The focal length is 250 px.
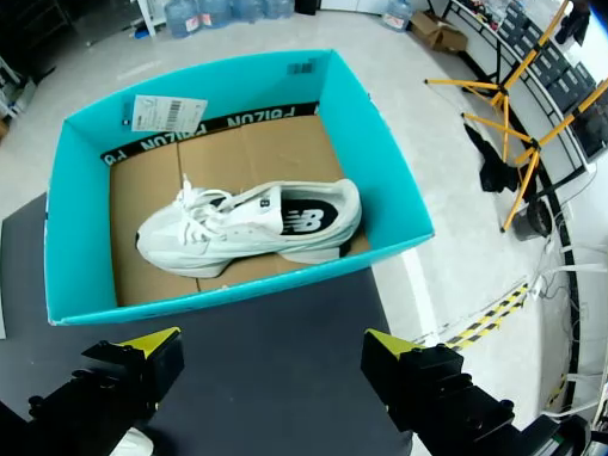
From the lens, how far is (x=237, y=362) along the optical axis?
0.987ft

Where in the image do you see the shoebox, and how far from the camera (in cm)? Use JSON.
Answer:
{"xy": [80, 202], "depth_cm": 25.0}

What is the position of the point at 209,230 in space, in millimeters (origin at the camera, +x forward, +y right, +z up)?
(254, -99, -2)

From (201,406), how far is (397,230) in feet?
1.166

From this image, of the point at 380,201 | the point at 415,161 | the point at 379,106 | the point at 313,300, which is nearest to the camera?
the point at 380,201

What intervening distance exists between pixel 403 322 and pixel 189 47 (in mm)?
2515

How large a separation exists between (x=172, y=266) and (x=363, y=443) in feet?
1.290

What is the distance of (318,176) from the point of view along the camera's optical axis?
390 mm

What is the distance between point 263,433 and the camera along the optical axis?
0.271 meters

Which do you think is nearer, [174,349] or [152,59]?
[174,349]

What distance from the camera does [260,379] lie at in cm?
29.8

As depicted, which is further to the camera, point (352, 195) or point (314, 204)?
point (314, 204)

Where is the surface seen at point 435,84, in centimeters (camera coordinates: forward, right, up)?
(170.4, 115.8, 123.7)

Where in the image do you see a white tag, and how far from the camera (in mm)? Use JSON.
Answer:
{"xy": [164, 111], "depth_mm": 304}

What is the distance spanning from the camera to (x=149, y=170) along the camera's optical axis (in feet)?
1.181

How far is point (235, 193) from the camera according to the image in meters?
0.370

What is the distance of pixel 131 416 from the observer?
0.172 ft

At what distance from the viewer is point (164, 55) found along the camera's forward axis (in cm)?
154.1

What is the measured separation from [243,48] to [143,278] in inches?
78.84
